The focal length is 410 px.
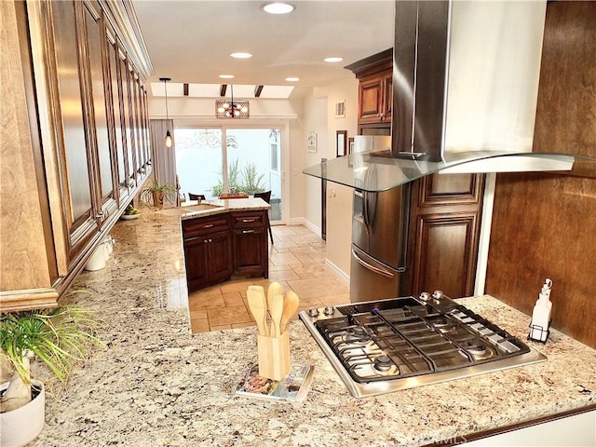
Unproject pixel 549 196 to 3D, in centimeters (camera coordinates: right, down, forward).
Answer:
(105, -11, 171)

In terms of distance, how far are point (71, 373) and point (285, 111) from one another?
24.6 feet

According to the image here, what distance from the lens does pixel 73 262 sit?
1.02 m

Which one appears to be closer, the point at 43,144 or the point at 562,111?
the point at 43,144

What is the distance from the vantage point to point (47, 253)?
899mm

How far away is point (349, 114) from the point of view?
5391 mm

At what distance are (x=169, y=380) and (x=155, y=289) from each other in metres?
0.99

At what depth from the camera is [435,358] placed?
1443 millimetres

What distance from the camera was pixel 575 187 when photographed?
158 centimetres

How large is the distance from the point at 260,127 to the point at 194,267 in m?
4.49

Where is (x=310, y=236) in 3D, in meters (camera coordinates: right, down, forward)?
(0.24, 0.24, 7.97)

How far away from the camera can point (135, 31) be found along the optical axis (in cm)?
270

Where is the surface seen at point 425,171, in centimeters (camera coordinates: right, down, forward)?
(35, -14, 113)

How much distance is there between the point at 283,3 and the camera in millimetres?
2258

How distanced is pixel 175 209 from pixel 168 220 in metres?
0.68

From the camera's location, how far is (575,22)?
1546mm

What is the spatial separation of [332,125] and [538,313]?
15.7 feet

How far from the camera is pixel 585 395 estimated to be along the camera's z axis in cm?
129

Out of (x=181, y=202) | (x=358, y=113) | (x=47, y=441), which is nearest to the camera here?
(x=47, y=441)

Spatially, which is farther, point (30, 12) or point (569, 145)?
point (569, 145)

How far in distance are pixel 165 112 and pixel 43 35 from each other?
7.30 m

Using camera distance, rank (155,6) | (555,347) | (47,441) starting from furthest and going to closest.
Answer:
(155,6) → (555,347) → (47,441)

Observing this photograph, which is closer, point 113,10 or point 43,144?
point 43,144
